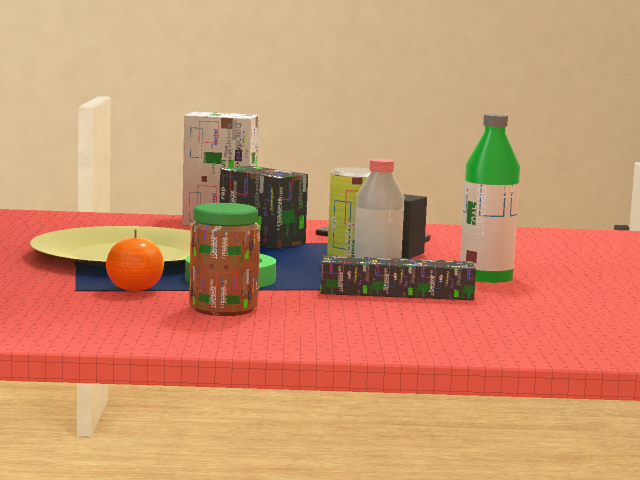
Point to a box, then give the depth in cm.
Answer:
[271,201], 180.6 cm

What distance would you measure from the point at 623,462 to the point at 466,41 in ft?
7.274

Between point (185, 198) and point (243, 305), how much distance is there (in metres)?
0.559

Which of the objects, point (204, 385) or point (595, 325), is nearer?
point (204, 385)

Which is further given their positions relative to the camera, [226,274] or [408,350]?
[226,274]

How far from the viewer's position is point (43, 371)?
1268mm

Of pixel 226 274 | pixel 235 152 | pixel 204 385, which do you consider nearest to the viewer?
pixel 204 385

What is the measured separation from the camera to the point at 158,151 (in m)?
4.380

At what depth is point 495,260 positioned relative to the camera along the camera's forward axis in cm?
165.3

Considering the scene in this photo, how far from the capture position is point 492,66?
505.1cm

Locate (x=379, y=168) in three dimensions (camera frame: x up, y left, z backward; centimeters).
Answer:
(8.8, -7.3, -164.2)

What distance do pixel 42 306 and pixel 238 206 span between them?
0.783 feet

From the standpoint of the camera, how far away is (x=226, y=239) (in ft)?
4.641

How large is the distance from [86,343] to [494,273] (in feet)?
1.869

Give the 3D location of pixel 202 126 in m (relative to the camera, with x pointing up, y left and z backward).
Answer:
(0.165, 0.171, -1.944)

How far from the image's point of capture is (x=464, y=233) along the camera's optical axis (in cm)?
166.9

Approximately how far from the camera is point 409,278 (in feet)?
5.074

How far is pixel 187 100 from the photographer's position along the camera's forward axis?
4.403 metres
